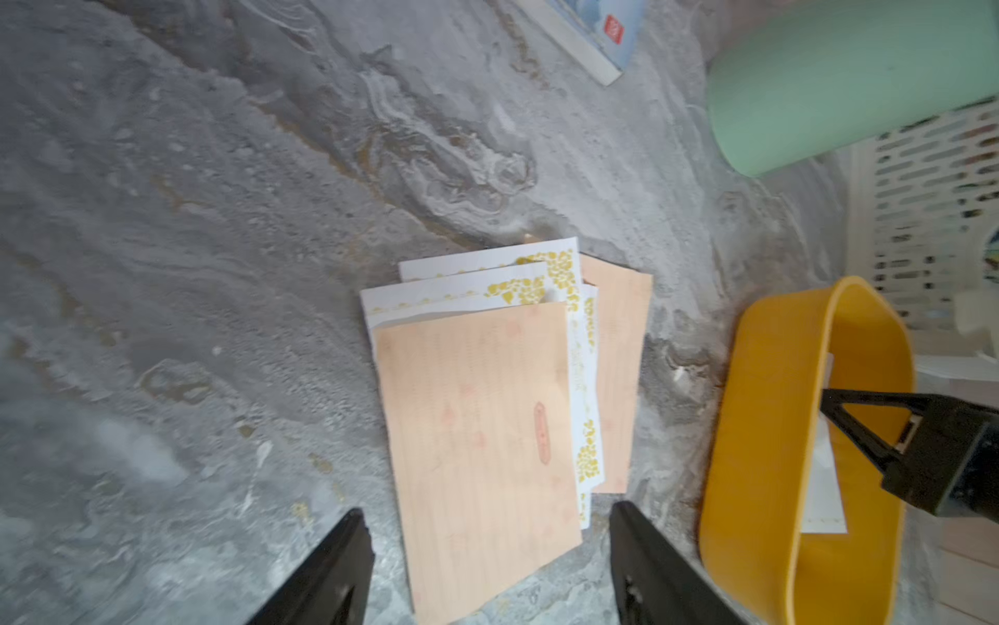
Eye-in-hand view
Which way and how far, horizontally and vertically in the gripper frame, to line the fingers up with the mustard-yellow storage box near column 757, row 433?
7.4 in to the right and 3.5 in down.
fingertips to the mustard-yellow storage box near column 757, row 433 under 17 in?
Yes.
